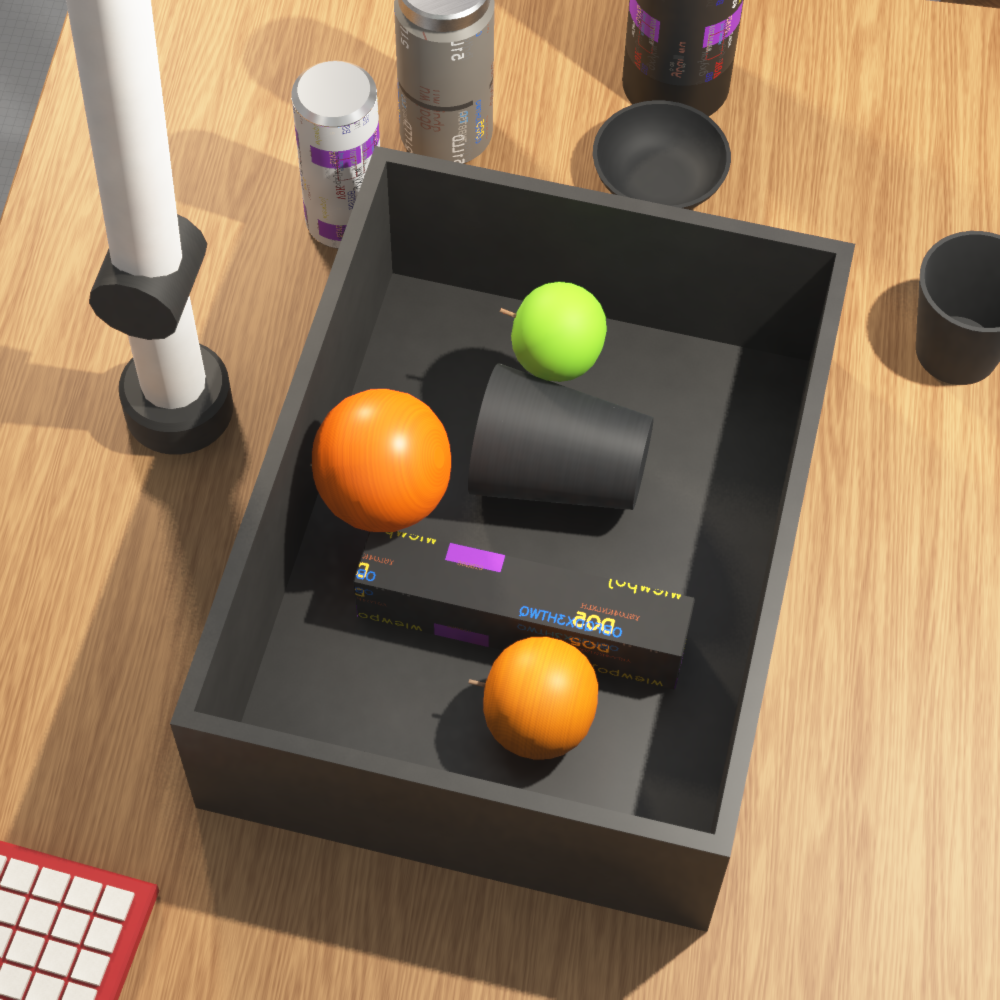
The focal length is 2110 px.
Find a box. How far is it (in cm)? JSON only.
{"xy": [522, 605], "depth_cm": 122.7}
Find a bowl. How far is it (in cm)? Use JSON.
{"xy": [662, 154], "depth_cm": 145.1}
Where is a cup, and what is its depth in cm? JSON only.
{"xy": [556, 444], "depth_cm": 125.2}
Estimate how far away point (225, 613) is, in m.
1.143
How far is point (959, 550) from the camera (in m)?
1.304
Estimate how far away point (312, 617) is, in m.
1.273
